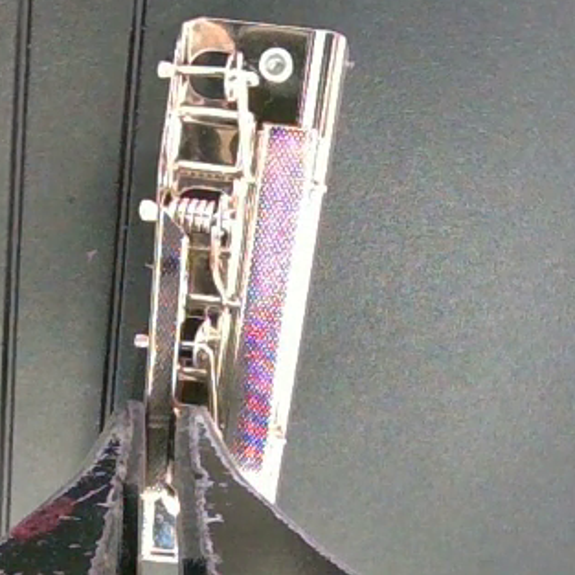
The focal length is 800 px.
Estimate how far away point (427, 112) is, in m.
0.138
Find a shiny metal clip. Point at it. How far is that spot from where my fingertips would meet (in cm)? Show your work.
Where the fingertips would meet: at (165, 422), depth ≈ 14.9 cm
Shiny metal clip: at (252, 72), depth ≈ 12.9 cm
Ahead = object depth - fingertip depth = 12.9 - 14.9 = -2.0 cm
Right of the fingertips ≈ 1.5 cm
Down from the fingertips ≈ -5.9 cm
Straight-line distance = √(ahead² + right² + down²) = √((-2.0)² + 1.5² + (-5.9)²) = 6.4 cm
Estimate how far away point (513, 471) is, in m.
0.157
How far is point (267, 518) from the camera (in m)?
0.092
